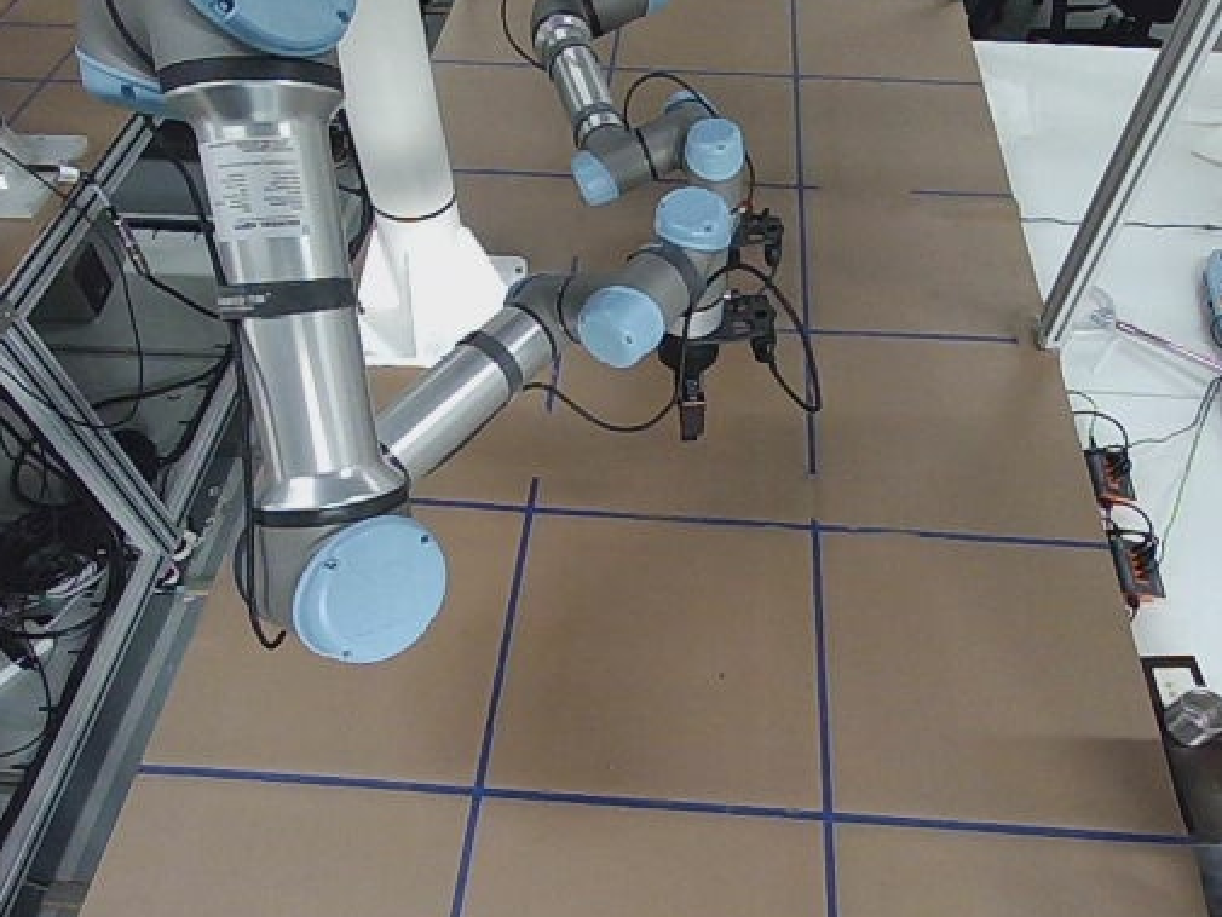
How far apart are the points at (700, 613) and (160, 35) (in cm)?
81.6
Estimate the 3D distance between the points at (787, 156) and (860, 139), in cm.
15.8
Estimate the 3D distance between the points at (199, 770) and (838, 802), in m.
0.738
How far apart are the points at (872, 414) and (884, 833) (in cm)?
63.8
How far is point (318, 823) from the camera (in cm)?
100.4
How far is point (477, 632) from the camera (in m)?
1.142
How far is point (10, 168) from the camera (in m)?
1.706
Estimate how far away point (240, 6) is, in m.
0.530
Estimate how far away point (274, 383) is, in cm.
63.0
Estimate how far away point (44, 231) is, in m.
1.663
